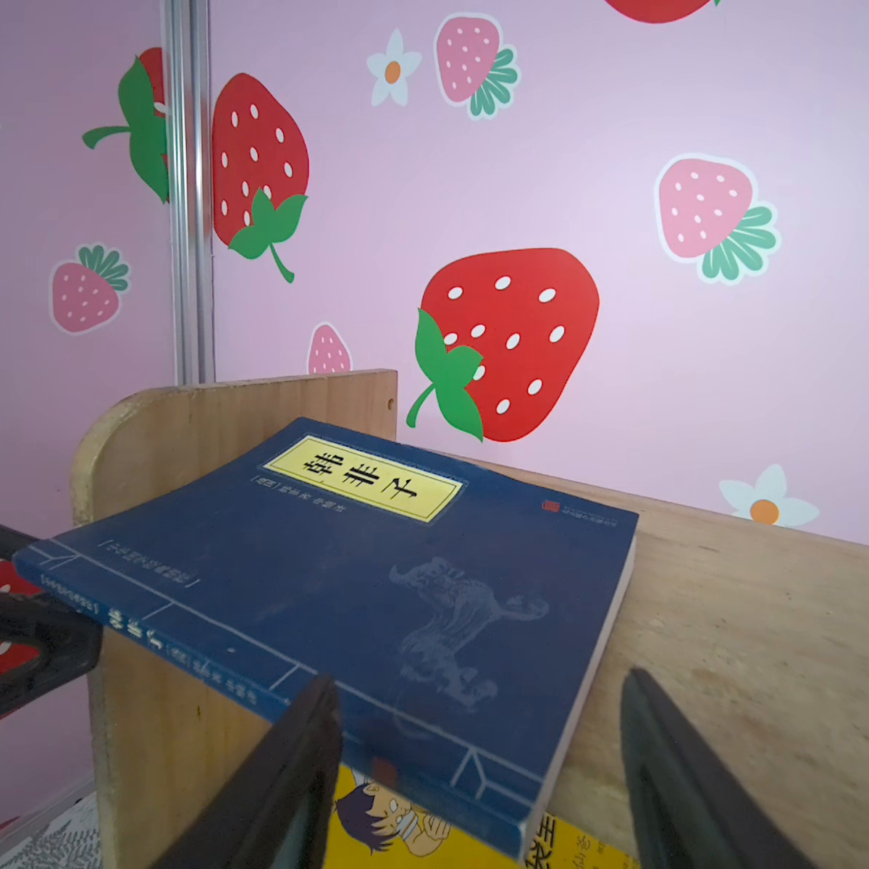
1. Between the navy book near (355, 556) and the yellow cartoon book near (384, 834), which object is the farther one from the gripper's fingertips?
the yellow cartoon book
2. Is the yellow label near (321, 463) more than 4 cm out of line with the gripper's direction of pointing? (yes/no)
yes
